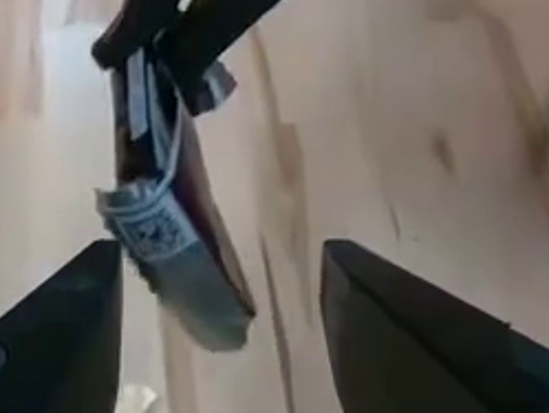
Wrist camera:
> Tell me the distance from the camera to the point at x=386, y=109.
Approx. 328 mm
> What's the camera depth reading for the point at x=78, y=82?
Approx. 318 mm
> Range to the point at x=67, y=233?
Approx. 290 mm
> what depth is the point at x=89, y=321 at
Approx. 76 mm
